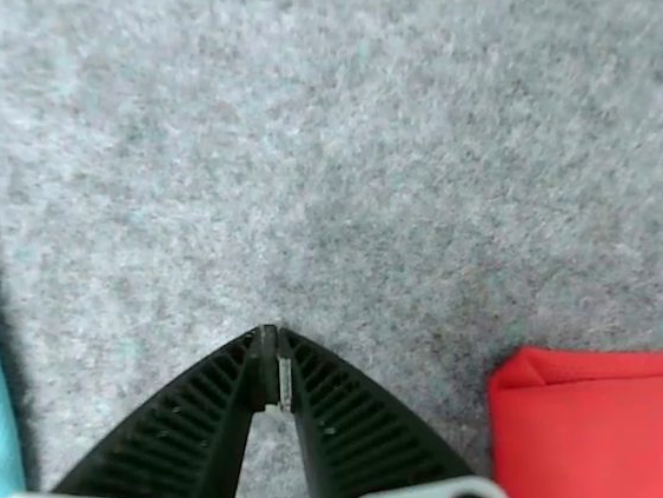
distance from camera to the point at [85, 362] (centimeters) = 12.7
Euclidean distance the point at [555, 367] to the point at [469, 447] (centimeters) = 3.1
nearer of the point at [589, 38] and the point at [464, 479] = point at [464, 479]
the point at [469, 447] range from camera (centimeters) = 14.5
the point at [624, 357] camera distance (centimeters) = 13.8
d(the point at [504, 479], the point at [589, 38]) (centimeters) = 10.5
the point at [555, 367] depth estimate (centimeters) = 13.6
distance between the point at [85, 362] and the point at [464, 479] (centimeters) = 9.2
